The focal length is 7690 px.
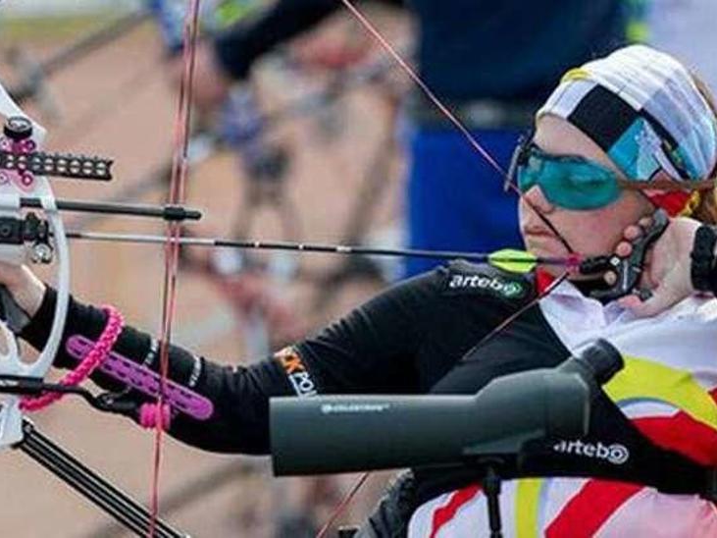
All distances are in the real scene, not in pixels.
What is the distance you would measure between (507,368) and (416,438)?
6.89ft

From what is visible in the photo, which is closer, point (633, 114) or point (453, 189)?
point (633, 114)

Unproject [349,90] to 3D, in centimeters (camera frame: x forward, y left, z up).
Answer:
(2547, 3, 59)

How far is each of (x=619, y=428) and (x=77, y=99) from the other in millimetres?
30054

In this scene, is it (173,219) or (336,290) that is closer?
(173,219)

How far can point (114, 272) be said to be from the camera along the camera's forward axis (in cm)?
2663

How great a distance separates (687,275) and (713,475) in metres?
0.29

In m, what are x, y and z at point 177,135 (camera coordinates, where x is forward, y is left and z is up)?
(10.67, 0.25, 0.18)

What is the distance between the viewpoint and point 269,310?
788 inches

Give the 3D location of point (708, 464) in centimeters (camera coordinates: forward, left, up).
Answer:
(1021, -46, -26)

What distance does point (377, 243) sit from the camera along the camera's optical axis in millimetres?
23912

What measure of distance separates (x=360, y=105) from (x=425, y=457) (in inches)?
1057

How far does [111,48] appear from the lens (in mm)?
44680

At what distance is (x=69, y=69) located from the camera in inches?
1623

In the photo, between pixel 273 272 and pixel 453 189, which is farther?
pixel 273 272

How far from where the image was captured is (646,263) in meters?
10.3

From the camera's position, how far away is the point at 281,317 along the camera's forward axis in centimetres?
2000

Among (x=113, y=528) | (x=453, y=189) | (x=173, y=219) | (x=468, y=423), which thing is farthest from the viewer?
(x=113, y=528)

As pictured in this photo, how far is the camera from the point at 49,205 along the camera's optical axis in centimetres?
988

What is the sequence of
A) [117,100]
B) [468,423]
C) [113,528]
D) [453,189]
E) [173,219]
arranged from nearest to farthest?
[468,423] → [173,219] → [453,189] → [113,528] → [117,100]

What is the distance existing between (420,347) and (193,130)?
10.6 metres

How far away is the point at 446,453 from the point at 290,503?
10.7 meters

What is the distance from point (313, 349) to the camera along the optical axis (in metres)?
10.8
